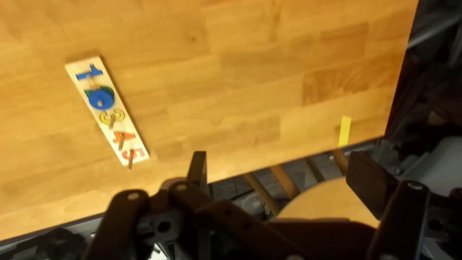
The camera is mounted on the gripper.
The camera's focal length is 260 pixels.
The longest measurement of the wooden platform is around twenty-one centimetres.
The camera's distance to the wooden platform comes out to forty-eight centimetres.
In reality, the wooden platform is six centimetres wide.
